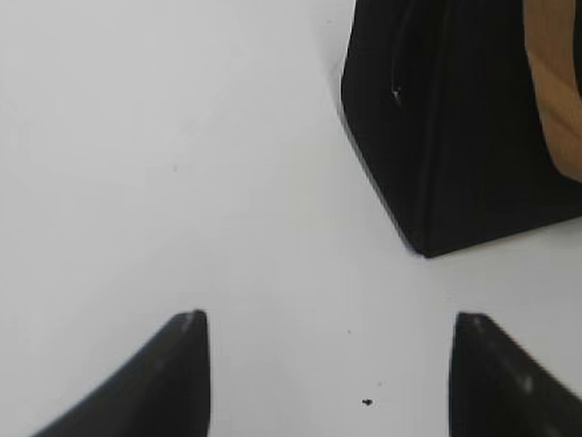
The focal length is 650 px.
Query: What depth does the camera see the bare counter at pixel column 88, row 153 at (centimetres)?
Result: 47.2
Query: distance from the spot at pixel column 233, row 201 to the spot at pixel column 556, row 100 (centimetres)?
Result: 21.4
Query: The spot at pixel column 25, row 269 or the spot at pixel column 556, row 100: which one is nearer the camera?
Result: spot at pixel column 556, row 100
